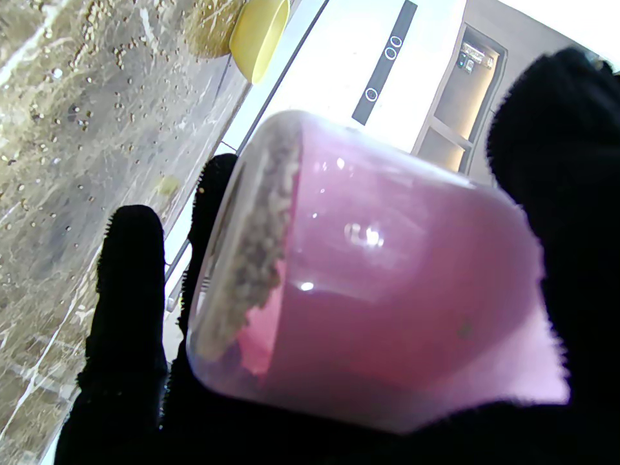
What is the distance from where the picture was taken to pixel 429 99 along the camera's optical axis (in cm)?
80.0

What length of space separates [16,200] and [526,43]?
1.17 metres

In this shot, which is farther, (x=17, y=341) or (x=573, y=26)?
(x=573, y=26)

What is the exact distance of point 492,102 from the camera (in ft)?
2.84

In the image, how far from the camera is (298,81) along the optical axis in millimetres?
706

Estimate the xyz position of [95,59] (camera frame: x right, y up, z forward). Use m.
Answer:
(-0.106, 0.086, 0.169)

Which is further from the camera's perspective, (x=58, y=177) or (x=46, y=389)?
(x=46, y=389)

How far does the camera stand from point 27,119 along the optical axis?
14.4 centimetres

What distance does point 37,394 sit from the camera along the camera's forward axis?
0.30 m

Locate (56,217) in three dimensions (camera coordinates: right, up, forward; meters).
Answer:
(-0.149, 0.009, 0.201)

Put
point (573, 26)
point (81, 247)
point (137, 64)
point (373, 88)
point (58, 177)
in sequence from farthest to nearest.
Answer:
point (573, 26) > point (373, 88) > point (81, 247) > point (137, 64) > point (58, 177)

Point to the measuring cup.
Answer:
(360, 291)

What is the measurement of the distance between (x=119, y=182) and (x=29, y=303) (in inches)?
4.03

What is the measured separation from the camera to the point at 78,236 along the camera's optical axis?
240 millimetres

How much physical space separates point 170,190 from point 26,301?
22.1cm

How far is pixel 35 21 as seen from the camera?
0.413 ft

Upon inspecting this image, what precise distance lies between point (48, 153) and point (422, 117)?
0.75 m

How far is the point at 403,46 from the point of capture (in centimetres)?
80.6
